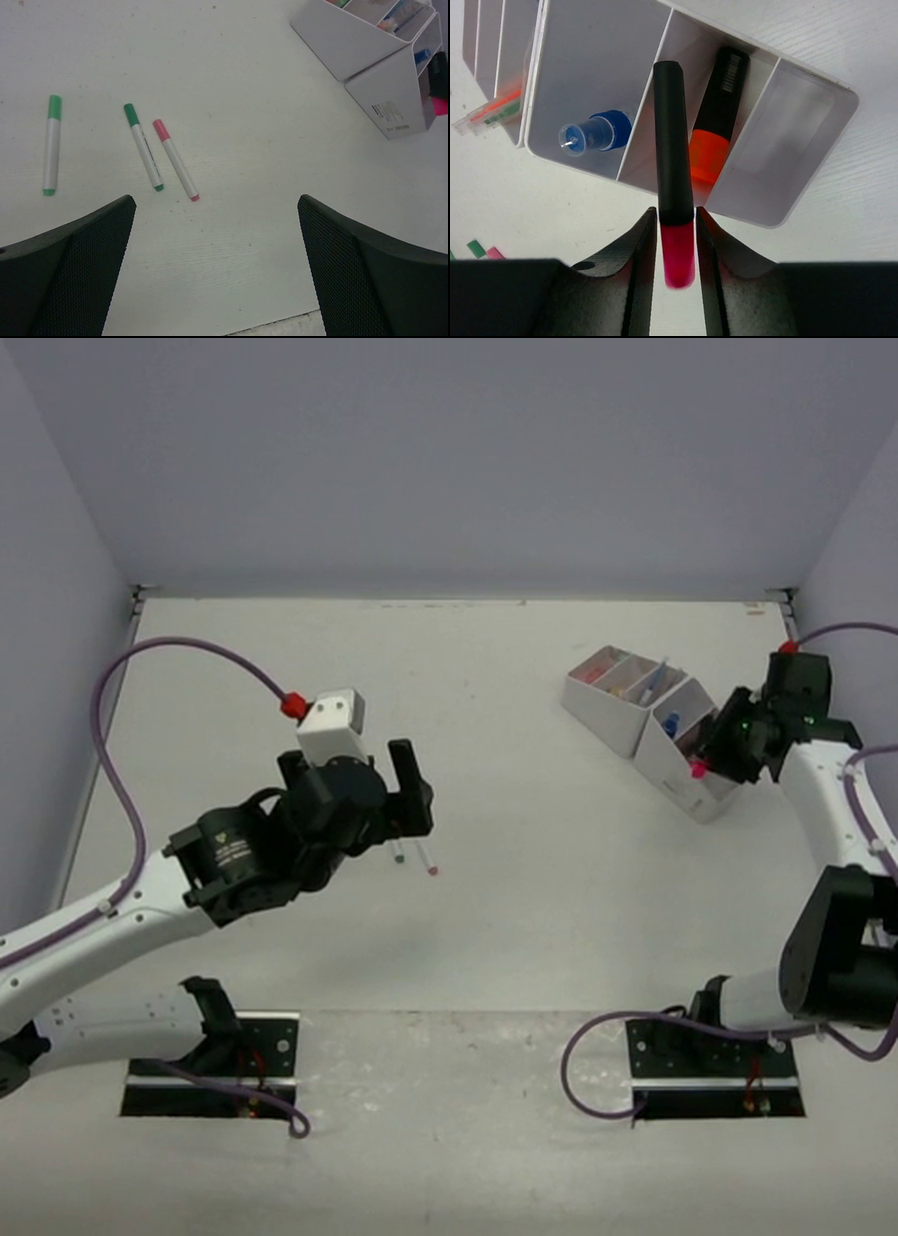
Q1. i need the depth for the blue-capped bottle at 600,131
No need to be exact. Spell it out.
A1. fifteen centimetres

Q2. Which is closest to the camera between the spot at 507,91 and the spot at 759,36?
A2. the spot at 507,91

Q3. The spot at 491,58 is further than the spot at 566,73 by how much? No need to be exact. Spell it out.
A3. seven centimetres

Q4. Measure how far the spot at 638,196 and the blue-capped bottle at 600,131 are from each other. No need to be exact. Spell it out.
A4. sixteen centimetres

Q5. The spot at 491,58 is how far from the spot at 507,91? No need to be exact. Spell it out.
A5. six centimetres

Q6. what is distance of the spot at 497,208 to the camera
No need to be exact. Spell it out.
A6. thirty-nine centimetres

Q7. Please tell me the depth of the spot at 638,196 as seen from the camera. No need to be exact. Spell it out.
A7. thirty centimetres

